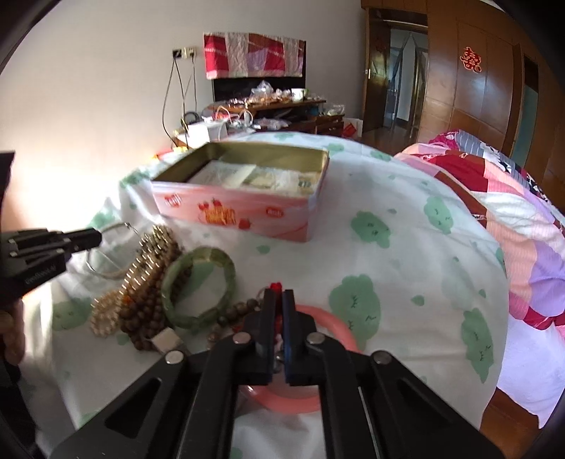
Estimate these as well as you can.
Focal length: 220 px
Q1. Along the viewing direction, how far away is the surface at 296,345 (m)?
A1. It's about 0.074 metres away.

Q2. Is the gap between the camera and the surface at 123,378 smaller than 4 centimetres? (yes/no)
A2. no

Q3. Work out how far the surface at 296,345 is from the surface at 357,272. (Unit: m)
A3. Around 0.124 metres, point to point.

